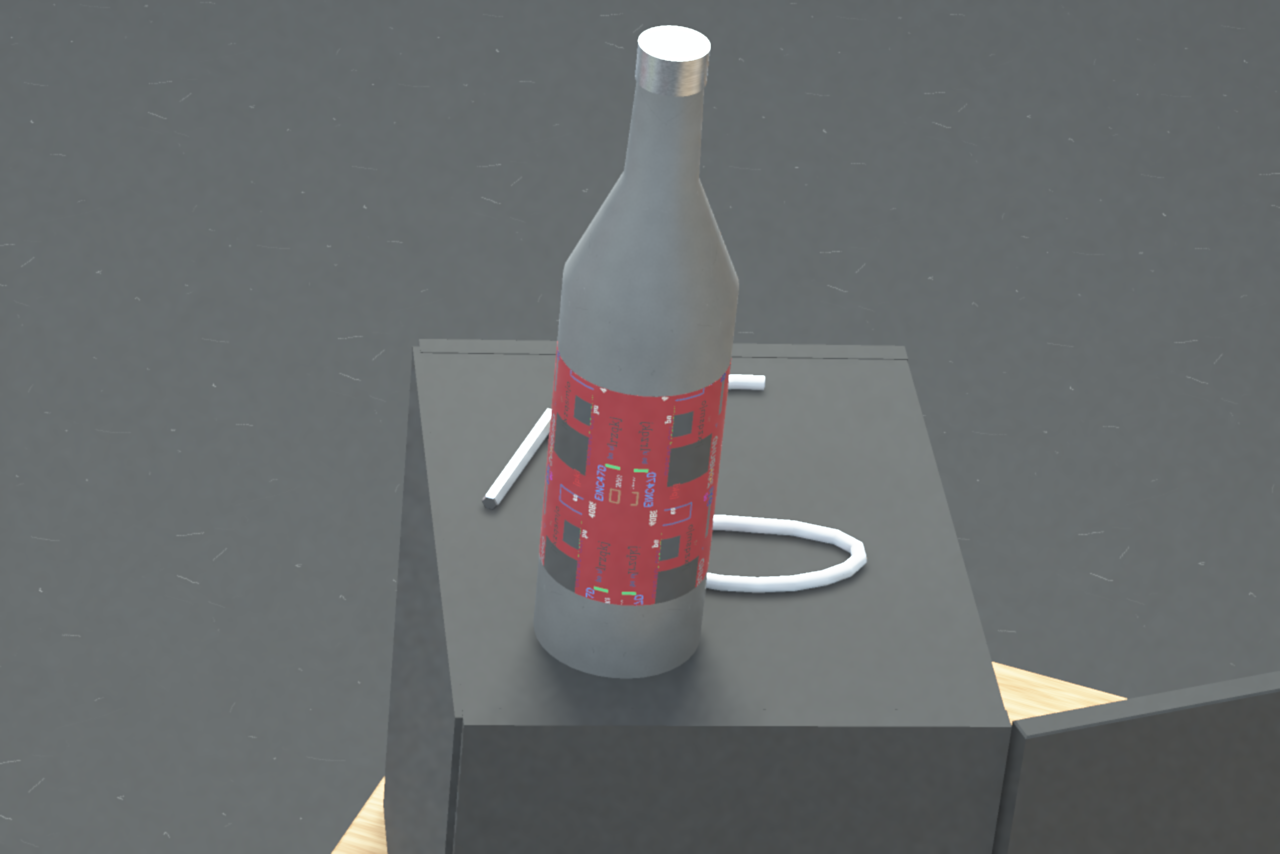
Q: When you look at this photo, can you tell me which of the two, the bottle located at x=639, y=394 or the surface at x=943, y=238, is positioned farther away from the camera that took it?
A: The surface at x=943, y=238
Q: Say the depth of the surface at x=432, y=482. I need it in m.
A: ~2.14m
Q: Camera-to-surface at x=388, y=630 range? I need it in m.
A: ~3.57m
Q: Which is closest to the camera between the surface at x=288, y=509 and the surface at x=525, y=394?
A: The surface at x=525, y=394
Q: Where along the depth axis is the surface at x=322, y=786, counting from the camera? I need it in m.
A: ~3.39m
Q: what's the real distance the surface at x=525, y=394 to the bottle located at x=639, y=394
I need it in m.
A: ~0.28m
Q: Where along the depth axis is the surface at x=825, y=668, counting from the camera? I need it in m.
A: ~2.04m
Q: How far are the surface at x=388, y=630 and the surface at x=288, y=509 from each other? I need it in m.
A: ~0.18m
